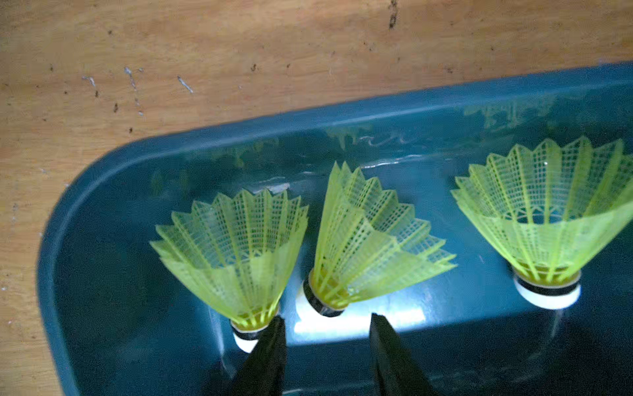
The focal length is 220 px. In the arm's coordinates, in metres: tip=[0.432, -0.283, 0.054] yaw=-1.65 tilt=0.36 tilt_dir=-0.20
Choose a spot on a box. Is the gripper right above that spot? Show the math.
Box: pixel (103, 309)
Spot straight below the gripper: (319, 281)
Offset right in the picture: about -0.079 m
Offset up in the picture: about 0.017 m, after correcting for the viewing angle (in raw pixels, the point is below the landing spot)
Picture right, in the arm's axes = (cos(yaw), sin(yaw)) = (cos(-1.65), sin(-1.65)) = (-0.079, -0.997)
Picture up, in the arm's axes = (-sin(yaw), cos(yaw)) = (0.997, -0.079)
Move = offset right * picture right + offset up * picture up = -0.079 * (-0.079, -0.997) + 0.017 * (0.997, -0.079) = (0.023, 0.077) m
New position = tip + move = (0.432, -0.283) + (0.023, 0.077) = (0.455, -0.206) m
Length of the move = sqrt(0.023^2 + 0.077^2) = 0.080 m
Lined up (within 0.02 m)? 0.080 >= 0.02, so no
